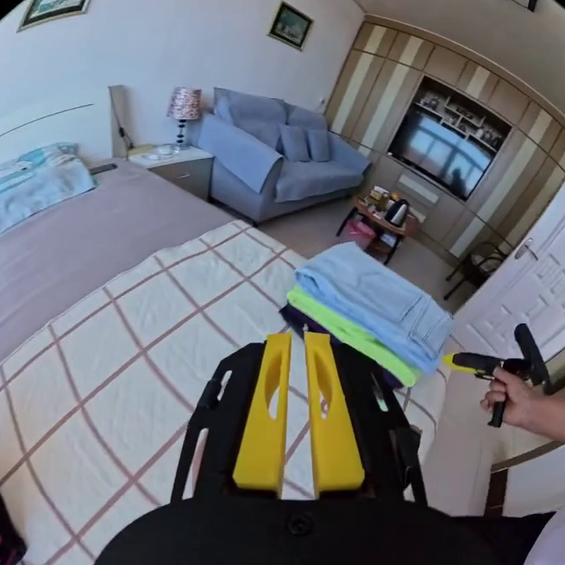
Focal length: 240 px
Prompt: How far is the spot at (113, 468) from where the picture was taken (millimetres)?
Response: ~268 millimetres

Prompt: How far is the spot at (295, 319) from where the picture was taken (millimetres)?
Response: ~568 millimetres

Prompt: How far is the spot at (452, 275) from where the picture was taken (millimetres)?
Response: ~2564 millimetres

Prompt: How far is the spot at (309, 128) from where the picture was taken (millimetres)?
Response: ~2569 millimetres

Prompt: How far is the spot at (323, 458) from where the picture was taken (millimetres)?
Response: ~57 millimetres

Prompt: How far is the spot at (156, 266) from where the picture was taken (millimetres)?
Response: ~655 millimetres

